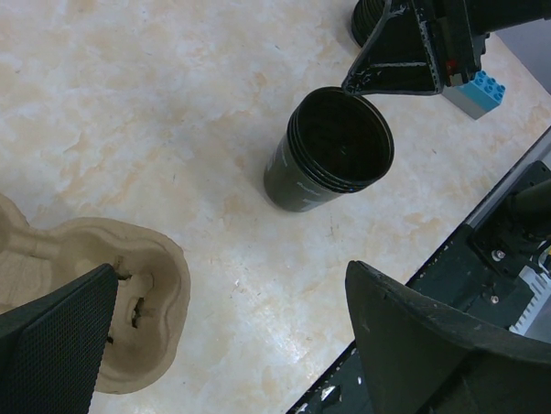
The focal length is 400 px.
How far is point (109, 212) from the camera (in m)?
0.354
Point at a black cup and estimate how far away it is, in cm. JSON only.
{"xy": [333, 156], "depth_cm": 34.6}
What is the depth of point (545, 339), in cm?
44.8
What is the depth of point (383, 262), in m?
0.424
